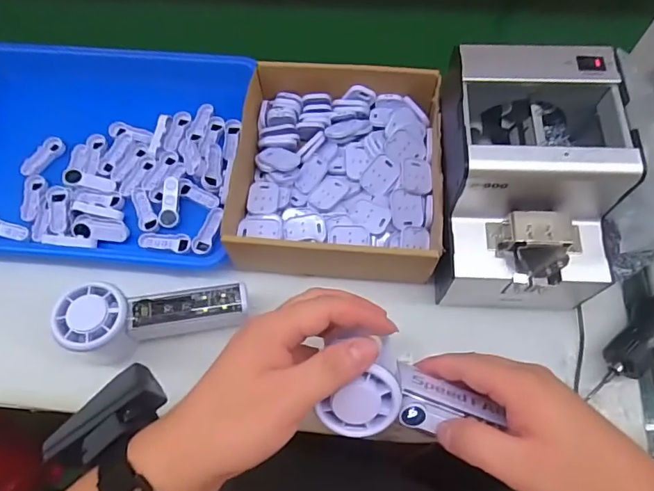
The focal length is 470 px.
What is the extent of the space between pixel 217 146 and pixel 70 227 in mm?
164

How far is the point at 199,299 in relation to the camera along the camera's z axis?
406mm

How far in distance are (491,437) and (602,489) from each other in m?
0.062

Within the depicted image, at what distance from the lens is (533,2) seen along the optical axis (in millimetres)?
940

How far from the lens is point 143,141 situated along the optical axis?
50.9 cm

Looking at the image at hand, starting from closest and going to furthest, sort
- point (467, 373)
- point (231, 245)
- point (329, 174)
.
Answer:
point (467, 373) → point (231, 245) → point (329, 174)

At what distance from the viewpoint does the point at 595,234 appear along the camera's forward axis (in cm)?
37.7

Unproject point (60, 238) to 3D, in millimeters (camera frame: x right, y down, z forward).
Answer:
(-256, -6, 456)

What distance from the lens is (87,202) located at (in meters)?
0.473

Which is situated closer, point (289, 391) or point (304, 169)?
point (289, 391)

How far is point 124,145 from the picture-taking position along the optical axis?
0.504 metres

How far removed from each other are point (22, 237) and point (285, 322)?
0.338 metres

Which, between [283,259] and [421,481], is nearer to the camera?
[283,259]

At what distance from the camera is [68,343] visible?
1.206 feet

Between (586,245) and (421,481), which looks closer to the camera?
(586,245)

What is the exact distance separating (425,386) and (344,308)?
0.086m

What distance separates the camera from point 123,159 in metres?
0.498

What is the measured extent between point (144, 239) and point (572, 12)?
896 mm

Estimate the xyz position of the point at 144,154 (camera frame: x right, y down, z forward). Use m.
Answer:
(-0.196, -0.098, 0.505)

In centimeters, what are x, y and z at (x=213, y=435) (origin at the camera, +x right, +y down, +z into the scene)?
(-6.2, 10.4, 25.7)

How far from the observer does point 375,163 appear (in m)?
0.460

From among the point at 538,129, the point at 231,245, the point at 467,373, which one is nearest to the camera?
the point at 467,373

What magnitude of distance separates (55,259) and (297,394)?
1.071ft
